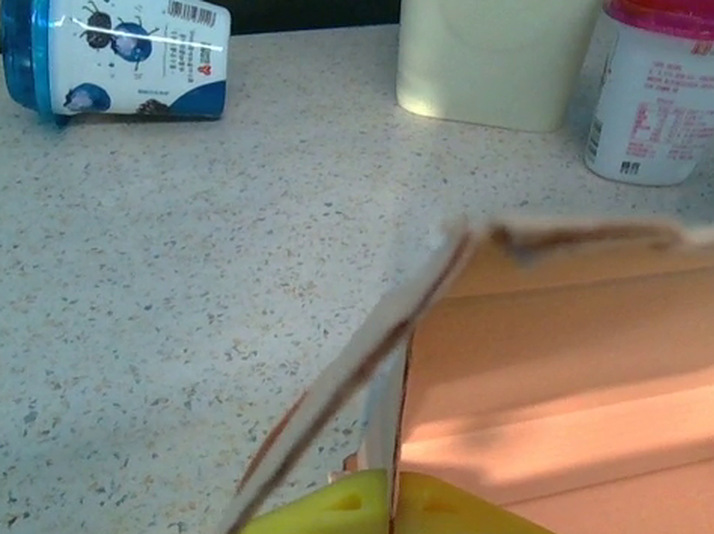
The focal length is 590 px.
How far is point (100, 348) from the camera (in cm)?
23.2
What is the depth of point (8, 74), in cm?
31.4
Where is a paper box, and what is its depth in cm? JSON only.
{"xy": [622, 381], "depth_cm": 15.0}
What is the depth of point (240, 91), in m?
0.410
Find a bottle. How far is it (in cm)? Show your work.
Location: (499, 8)
Endpoints: (401, 22), (591, 33)
Size in pixels = sqrt((591 - 401)^2 + (33 - 22)^2) = 190 px
True size: about 11.5 cm
Distance = focal length * true size / size in pixels = 590 * 11.5 / 190 = 35.7 cm
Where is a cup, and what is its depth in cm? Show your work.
Location: (98, 39)
Endpoints: (2, 31), (229, 31)
Size in pixels = 229 - 2 = 227 px
True size: about 11.8 cm
Distance = focal length * true size / size in pixels = 590 * 11.8 / 227 = 30.7 cm
